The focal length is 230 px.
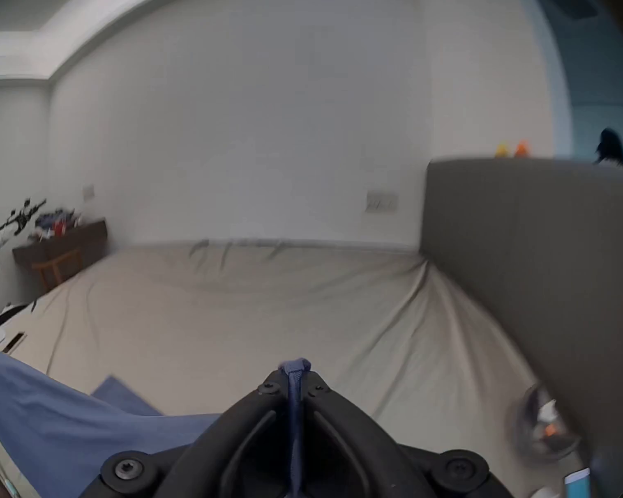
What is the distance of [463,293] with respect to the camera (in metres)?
0.732

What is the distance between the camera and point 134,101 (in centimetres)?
108.1

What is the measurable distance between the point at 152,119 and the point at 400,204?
5.283 feet

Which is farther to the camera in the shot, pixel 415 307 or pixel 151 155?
pixel 151 155

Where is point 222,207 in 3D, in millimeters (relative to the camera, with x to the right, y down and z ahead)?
(-521, -255, 1305)

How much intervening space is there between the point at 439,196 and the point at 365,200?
15.82 inches

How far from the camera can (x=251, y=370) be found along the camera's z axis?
0.434 m

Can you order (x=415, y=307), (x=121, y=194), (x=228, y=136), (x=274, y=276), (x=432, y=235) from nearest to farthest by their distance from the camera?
(x=415, y=307) < (x=274, y=276) < (x=432, y=235) < (x=228, y=136) < (x=121, y=194)

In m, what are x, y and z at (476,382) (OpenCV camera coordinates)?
(0.365, 0.273, 0.366)

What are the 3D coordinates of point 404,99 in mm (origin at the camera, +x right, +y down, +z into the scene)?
(506, -811, 1039)

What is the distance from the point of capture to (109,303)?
0.637 m

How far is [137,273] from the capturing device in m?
0.894

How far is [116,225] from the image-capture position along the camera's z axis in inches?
54.48

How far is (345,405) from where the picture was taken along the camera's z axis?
71 millimetres

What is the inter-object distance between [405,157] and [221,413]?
1.317 meters

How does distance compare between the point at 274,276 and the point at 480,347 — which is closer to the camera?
the point at 480,347

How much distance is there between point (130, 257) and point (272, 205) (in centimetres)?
92.0

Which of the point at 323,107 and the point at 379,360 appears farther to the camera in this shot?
the point at 323,107

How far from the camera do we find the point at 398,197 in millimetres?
1216

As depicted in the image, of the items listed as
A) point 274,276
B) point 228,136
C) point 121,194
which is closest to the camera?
point 274,276

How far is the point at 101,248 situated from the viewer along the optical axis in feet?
4.616

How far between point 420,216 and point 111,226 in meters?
2.185

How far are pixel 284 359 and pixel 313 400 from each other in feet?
1.447
